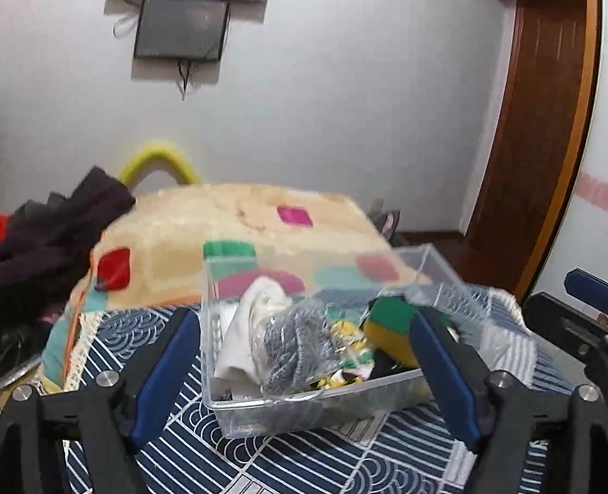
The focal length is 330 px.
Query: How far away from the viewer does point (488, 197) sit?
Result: 2.11m
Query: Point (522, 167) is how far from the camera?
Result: 1.79m
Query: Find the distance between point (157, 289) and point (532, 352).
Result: 0.59m
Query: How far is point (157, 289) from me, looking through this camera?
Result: 0.55m
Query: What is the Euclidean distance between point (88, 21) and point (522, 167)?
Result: 2.61m
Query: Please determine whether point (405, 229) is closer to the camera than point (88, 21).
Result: no
